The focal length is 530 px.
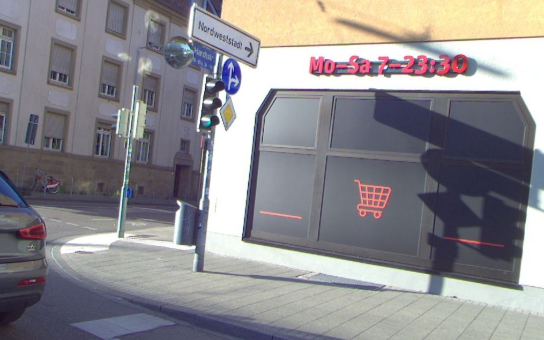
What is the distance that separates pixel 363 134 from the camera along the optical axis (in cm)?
959

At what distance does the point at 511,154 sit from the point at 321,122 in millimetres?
3251

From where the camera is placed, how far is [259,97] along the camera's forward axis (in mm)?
10541

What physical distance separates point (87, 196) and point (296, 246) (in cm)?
2163

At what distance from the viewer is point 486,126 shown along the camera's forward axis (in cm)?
866

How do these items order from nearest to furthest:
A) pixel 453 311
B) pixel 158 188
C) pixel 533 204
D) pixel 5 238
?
1. pixel 5 238
2. pixel 453 311
3. pixel 533 204
4. pixel 158 188

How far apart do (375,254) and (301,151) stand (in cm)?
232

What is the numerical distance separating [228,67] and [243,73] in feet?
6.95

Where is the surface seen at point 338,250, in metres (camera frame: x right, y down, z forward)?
(1.21, 1.41, 9.59)

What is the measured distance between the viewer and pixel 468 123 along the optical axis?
28.9 ft

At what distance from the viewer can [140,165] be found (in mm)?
32432

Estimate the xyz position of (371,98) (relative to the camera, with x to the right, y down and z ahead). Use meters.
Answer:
(1.77, -1.22, 9.59)

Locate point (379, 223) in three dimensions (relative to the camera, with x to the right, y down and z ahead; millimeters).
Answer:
(1881, 898, 9309)

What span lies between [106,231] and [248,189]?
17.8 feet

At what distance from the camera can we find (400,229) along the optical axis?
9.15 metres

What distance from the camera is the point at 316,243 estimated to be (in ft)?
32.2

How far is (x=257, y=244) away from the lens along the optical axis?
10289mm

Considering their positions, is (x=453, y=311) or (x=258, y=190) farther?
(x=258, y=190)

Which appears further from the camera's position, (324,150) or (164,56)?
(324,150)

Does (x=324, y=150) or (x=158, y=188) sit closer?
(x=324, y=150)

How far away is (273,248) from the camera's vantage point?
10141 millimetres

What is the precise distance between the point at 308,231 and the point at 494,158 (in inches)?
134

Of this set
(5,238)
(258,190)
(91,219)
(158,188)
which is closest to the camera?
(5,238)
